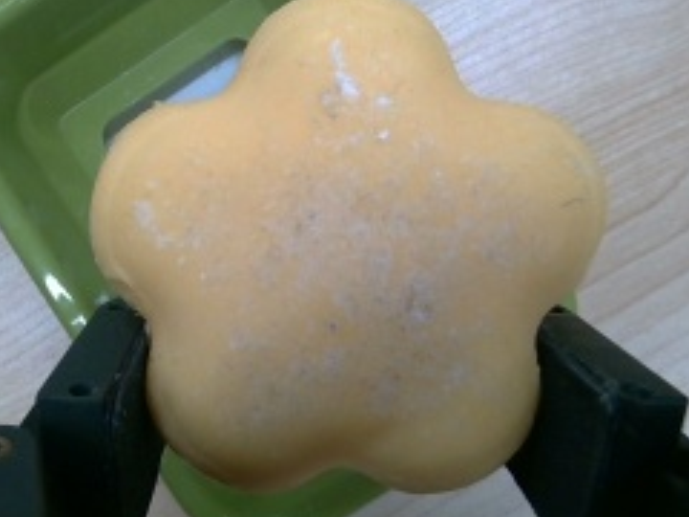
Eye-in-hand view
Operator: If the green soap dish seen at (67, 53) stays put, does the yellow flower-shaped soap need a nudge closer to the camera or farther from the camera to meet it? Answer in JSON.
Robot: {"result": "farther"}
Operator: The yellow flower-shaped soap doesn't move. Which way, right or left, does the green soap dish seen at (67, 53) need to travel in the image to reach it? Answer in JSON.
Robot: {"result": "right"}
Operator: Using the yellow flower-shaped soap as the origin, is the green soap dish seen at (67, 53) up or down along the image's vertical axis? Answer in JSON.
Robot: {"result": "up"}
Operator: Based on the image, is the yellow flower-shaped soap more than 1 inch across? Answer in JSON.
Robot: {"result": true}
